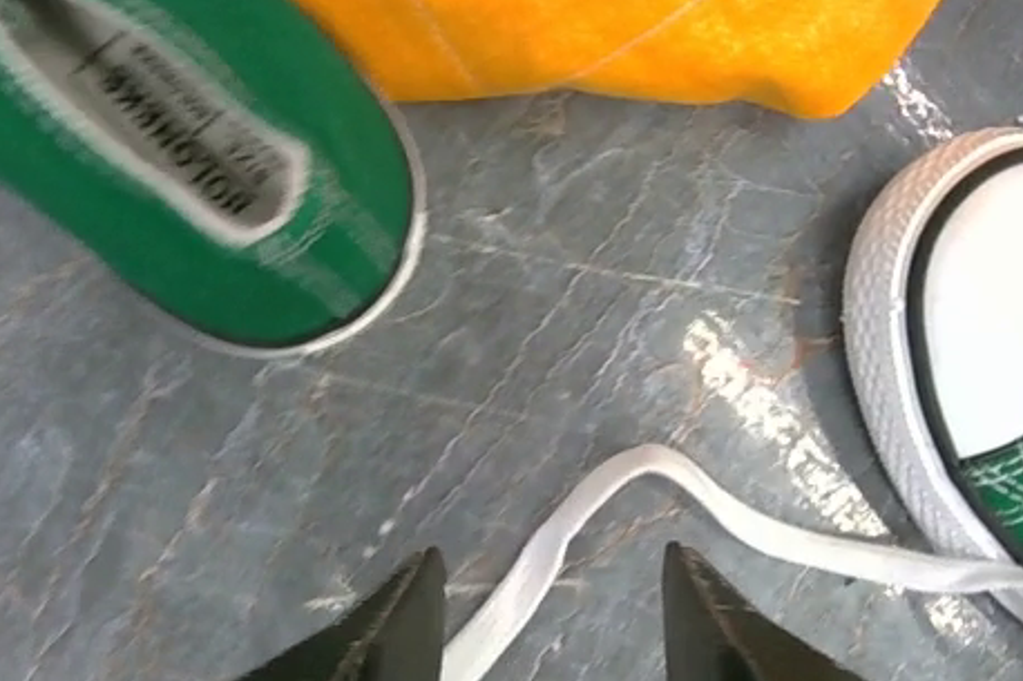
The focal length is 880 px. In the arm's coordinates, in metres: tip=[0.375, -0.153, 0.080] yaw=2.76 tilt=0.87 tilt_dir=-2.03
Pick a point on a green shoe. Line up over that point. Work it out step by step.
Green shoe: pixel (119, 68)
Going straight down, the gripper lands at: (529, 531)
Offset right in the image ≈ -0.075 m
Offset up in the image ≈ 0.087 m
Image right, in the arm's axes = (cos(yaw), sin(yaw)) = (cos(2.76), sin(2.76)) = (-0.928, 0.372)
Image up, in the arm's axes = (-sin(yaw), cos(yaw)) = (-0.372, -0.928)
Move = offset right · image right + offset up · image up = -0.075 · (-0.928, 0.372) + 0.087 · (-0.372, -0.928) = (0.037, -0.109) m
Target = tip + move = (0.375, -0.153) + (0.037, -0.109) = (0.412, -0.262) m
Length of the move = √(0.037² + (-0.109)²) = 0.115 m
Lined up before moving (within 0.02 m)? 0.115 ≥ 0.02, so no
